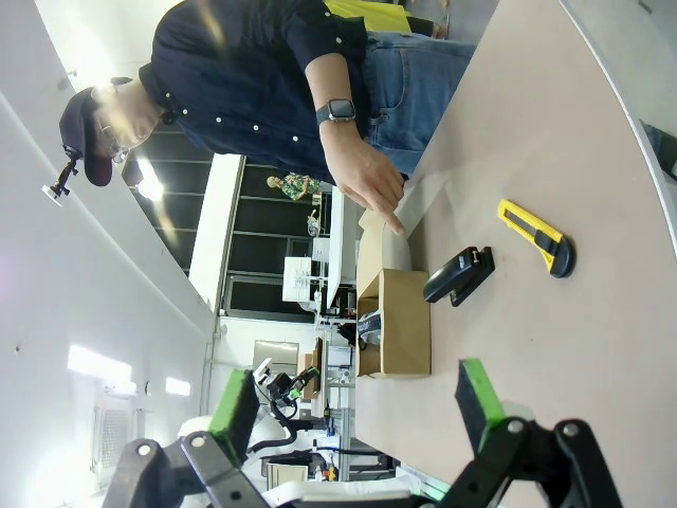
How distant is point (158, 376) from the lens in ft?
12.203

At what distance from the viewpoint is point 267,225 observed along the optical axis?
6.735m

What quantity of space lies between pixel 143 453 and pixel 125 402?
3559mm

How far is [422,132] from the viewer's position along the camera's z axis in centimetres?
78.9

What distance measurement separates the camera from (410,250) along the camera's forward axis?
789 millimetres

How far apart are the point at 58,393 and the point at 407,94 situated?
2.629 m

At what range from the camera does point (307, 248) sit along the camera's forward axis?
6770 millimetres

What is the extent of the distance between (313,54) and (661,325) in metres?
0.619

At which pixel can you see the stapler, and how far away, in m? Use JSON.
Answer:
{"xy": [458, 275], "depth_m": 0.461}

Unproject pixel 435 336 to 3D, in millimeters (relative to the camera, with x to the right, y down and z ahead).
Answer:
(160, 122, 616)

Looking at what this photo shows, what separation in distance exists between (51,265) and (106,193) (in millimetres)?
857

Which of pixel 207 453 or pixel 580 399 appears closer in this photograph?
pixel 207 453

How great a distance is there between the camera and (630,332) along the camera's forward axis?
216 millimetres

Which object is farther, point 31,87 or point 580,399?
point 31,87

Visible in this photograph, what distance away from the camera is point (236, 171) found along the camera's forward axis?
6548 mm

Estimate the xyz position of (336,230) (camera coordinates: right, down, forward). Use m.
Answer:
(-0.012, -0.193, 2.288)

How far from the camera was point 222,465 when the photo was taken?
0.087 m

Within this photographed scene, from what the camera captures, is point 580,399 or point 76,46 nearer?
point 580,399
